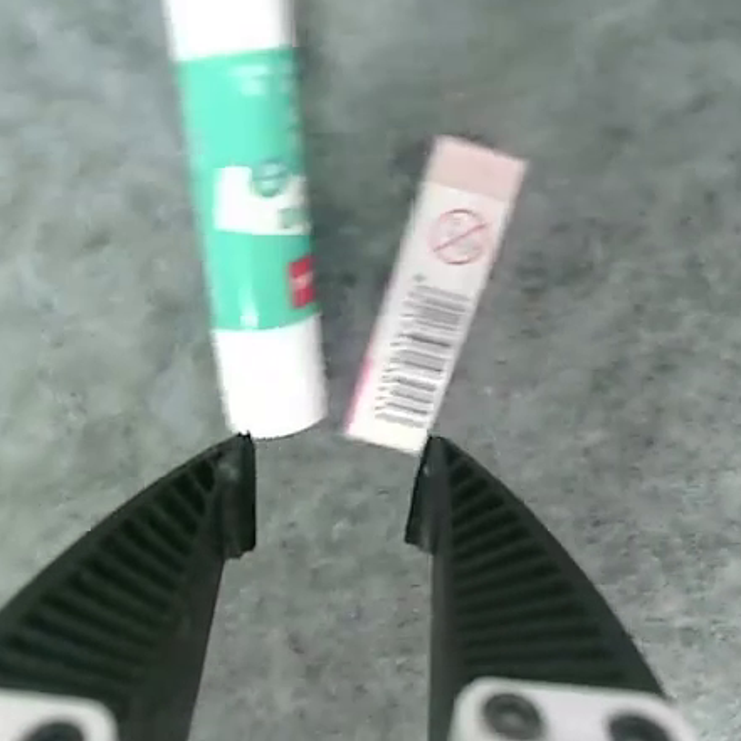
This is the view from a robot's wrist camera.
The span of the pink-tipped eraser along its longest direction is 6 centimeters.
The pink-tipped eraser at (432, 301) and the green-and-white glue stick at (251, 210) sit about 4 centimeters from each other.
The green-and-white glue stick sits 14 centimeters from the camera.
